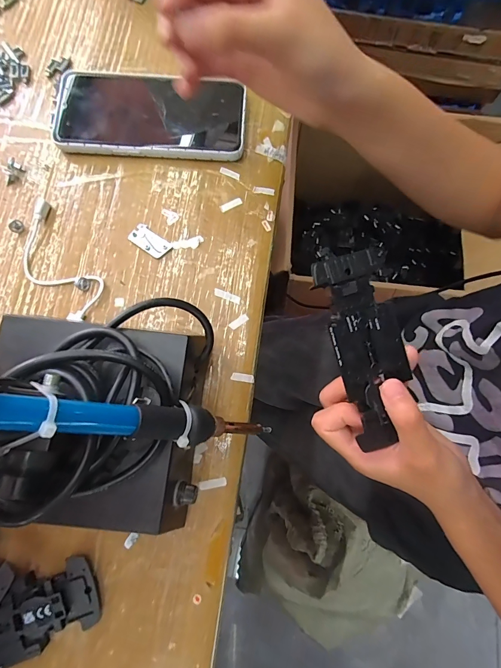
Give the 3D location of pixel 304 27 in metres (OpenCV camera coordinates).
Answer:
(0.029, -0.162, 0.178)

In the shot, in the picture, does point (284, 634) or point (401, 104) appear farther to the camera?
point (284, 634)

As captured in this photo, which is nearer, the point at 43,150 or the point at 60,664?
the point at 60,664

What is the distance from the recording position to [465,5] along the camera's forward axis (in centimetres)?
64.7

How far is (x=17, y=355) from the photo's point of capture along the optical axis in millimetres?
214

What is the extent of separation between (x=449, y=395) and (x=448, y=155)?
24.0 centimetres

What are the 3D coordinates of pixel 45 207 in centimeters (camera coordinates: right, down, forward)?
(-17.6, -10.9, 28.8)

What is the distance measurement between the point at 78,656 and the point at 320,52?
40.7 cm

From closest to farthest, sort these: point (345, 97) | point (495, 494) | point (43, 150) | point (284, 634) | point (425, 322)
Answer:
point (345, 97), point (495, 494), point (43, 150), point (425, 322), point (284, 634)

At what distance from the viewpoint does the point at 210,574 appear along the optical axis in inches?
9.54

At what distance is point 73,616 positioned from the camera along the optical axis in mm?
225

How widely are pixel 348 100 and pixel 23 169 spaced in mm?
279

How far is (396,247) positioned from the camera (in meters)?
1.035

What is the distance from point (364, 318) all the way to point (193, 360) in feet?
0.397

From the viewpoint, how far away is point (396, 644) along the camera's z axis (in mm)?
891

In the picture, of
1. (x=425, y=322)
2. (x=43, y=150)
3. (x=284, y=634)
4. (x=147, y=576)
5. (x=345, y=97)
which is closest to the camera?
(x=345, y=97)

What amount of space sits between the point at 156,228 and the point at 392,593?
3.191 feet

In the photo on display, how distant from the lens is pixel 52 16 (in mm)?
333

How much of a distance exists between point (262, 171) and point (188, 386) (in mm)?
205

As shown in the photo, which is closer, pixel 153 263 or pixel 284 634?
pixel 153 263

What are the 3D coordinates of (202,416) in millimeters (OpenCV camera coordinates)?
(-28, 49, 200)

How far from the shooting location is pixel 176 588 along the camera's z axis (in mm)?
239

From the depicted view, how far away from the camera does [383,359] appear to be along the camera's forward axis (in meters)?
0.217
